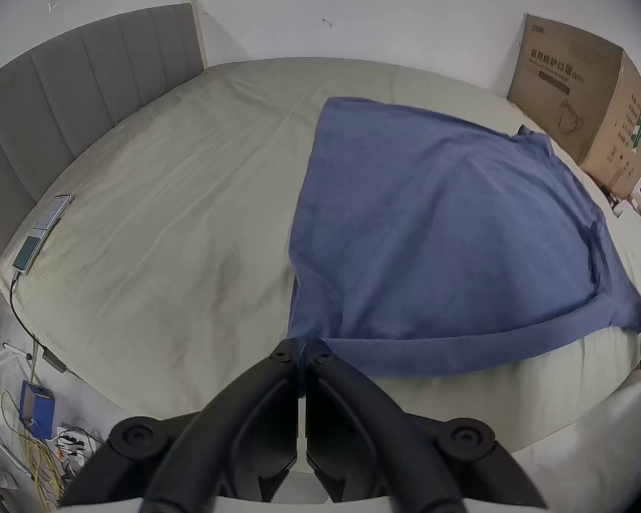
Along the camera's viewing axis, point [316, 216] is nine inches out.
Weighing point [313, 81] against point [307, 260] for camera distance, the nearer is point [307, 260].
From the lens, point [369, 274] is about seven inches away.
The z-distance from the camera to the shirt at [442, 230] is nine inches.
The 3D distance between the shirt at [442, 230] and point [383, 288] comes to four inches.
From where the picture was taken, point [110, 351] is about five inches away.
